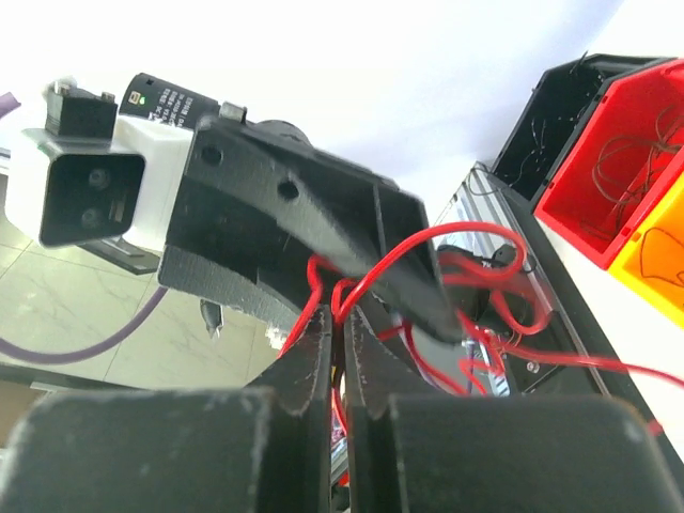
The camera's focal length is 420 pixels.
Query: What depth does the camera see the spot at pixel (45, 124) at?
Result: ~14.7 cm
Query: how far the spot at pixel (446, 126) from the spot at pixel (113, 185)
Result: ~61.7 cm
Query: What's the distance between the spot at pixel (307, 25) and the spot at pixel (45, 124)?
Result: ~51.9 cm
